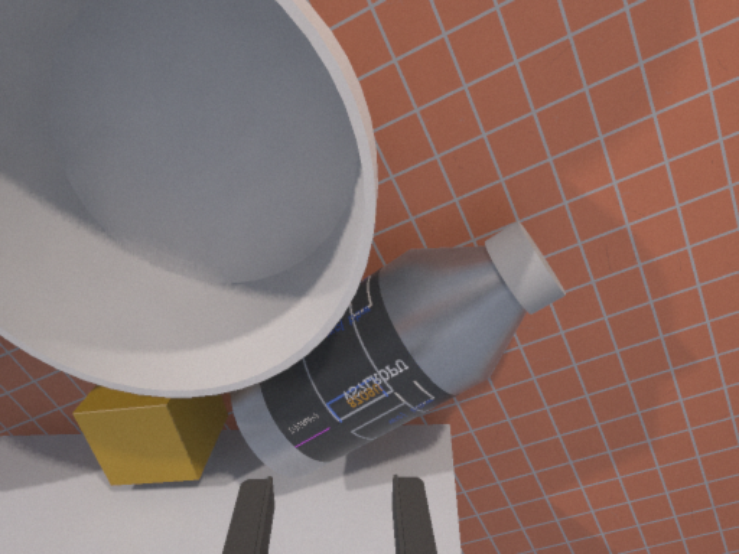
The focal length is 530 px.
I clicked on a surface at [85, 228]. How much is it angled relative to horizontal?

75 degrees

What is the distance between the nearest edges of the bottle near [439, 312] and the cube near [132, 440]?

25 millimetres

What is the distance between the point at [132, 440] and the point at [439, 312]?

139 millimetres

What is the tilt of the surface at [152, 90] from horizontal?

0 degrees

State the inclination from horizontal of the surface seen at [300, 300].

82 degrees

